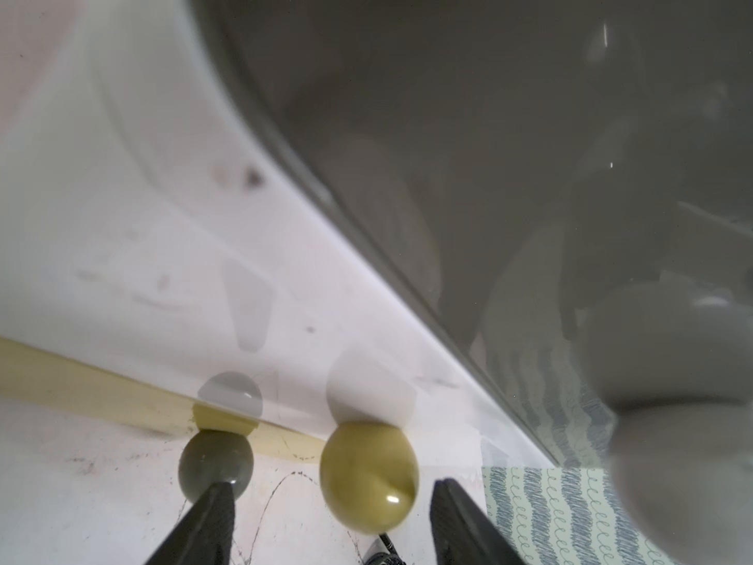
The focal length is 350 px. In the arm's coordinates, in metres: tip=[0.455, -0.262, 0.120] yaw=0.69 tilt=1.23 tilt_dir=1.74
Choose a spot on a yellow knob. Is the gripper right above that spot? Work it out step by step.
Yellow knob: pixel (368, 467)
Where the gripper would land: (333, 500)
Gap right in the image ~ 0.001 m
Gap up in the image ~ 0.007 m
Image right, in the arm's axes = (cos(yaw), sin(yaw)) = (cos(0.69), sin(0.69)) = (0.771, 0.637)
Image up, in the arm's axes = (-sin(yaw), cos(yaw)) = (-0.637, 0.771)
Move = gap right * image right + gap up * image up = 0.001 * (0.771, 0.637) + 0.007 * (-0.637, 0.771) = (-0.004, 0.006) m
Target = tip + move = (0.455, -0.262) + (-0.004, 0.006) = (0.451, -0.256) m
Length of the move = sqrt((-0.004)**2 + 0.006**2) = 0.007 m
Lined up (within 0.02 m)? 0.007 < 0.02, so yes
